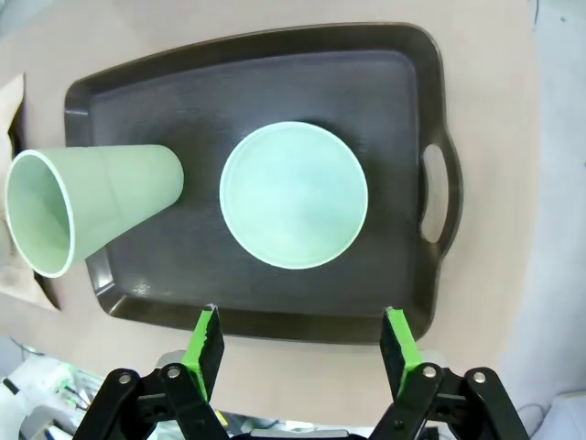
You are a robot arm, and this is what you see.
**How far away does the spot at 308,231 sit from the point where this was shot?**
Approx. 307 millimetres.

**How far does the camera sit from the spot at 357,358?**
Approx. 346 millimetres.

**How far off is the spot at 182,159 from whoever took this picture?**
Approx. 315 millimetres.

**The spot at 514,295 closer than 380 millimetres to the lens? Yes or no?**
Yes.

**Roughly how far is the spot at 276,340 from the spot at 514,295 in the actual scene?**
Approx. 264 millimetres.

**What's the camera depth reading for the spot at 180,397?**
Approx. 88 millimetres.

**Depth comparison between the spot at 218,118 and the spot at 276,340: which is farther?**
The spot at 276,340.

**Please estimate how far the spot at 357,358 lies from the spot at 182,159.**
Approx. 280 millimetres.

